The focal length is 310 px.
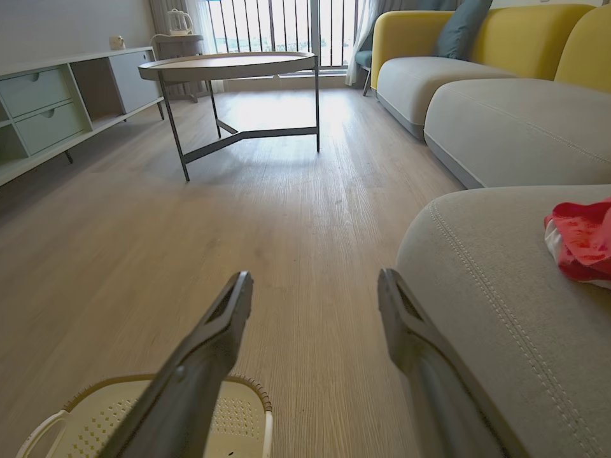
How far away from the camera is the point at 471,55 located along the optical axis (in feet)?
6.55

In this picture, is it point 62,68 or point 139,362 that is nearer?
point 139,362

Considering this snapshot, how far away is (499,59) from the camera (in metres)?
1.70

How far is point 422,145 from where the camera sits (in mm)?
1642

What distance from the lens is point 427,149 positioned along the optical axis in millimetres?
1590

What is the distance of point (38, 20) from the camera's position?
1.70m

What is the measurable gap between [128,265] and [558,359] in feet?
3.37

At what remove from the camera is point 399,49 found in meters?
2.34

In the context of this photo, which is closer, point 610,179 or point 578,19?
point 610,179

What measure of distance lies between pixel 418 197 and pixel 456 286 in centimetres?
89.2

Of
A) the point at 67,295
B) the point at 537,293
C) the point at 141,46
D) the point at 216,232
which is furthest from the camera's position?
the point at 141,46

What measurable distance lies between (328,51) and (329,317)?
3.30 m

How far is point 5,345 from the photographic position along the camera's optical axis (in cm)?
72.7

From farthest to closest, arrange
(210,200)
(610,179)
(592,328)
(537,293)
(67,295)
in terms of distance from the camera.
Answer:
(210,200) → (67,295) → (610,179) → (537,293) → (592,328)

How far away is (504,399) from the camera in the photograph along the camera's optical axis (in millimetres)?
248

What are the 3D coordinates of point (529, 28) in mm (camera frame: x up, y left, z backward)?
(989, -1104, -1474)

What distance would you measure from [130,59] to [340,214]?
5.858 ft

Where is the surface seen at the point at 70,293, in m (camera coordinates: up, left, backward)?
(-0.178, 0.647, -0.865)

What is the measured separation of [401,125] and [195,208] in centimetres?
140.0

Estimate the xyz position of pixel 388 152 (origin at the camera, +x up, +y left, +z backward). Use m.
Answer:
(0.386, -0.423, -1.582)

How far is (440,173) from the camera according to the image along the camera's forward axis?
1.34 meters

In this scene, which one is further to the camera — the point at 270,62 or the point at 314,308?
the point at 270,62

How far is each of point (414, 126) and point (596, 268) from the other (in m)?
1.55
